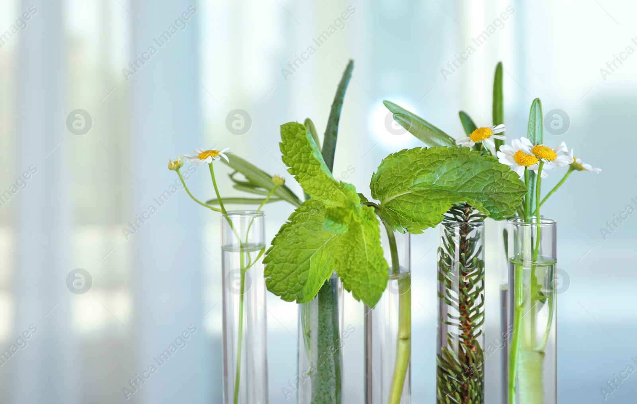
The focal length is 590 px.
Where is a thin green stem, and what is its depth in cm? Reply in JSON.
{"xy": [516, 330], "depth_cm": 20.8}
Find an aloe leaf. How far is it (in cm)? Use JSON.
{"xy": [336, 118], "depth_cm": 23.8}
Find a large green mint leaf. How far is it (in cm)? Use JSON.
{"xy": [442, 185], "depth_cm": 19.4}
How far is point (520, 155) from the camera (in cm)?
19.7
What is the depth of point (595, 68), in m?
0.318
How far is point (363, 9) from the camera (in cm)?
32.7
